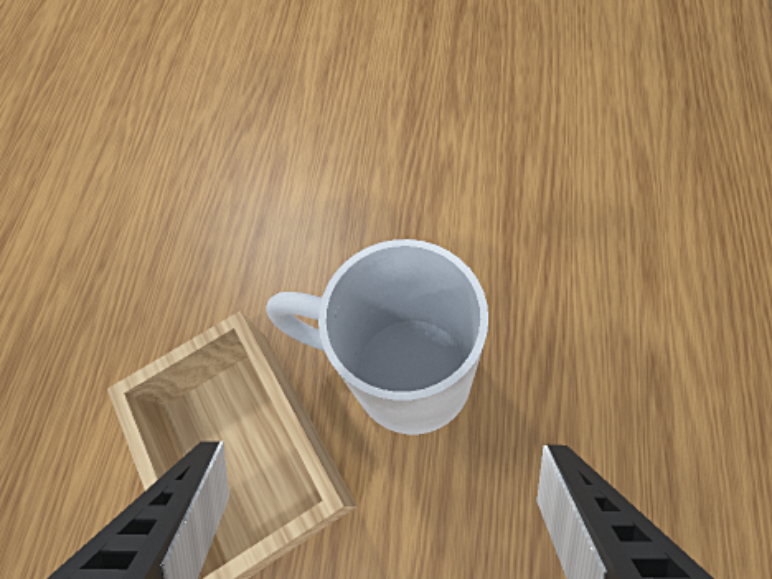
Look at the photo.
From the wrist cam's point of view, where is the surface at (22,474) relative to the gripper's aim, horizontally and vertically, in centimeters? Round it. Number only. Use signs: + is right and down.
(-20, +12)

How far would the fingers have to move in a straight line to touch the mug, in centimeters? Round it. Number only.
18

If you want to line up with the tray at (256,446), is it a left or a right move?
left

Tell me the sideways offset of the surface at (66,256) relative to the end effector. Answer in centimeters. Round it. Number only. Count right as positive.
-21

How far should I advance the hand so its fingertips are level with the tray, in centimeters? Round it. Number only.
14

